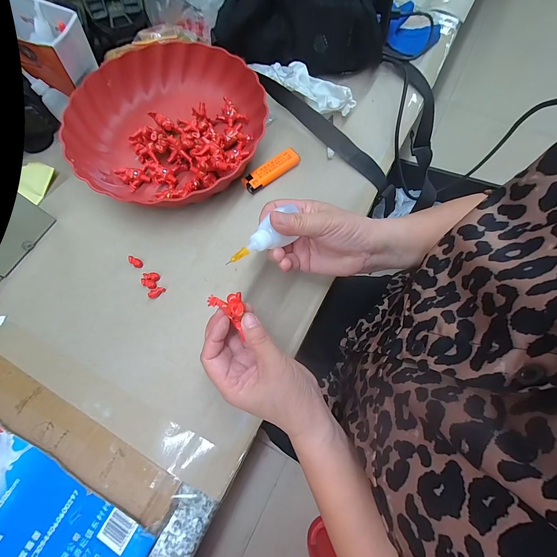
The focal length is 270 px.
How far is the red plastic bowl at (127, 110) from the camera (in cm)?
36.0
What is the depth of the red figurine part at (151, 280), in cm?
31.0
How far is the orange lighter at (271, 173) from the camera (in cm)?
35.2
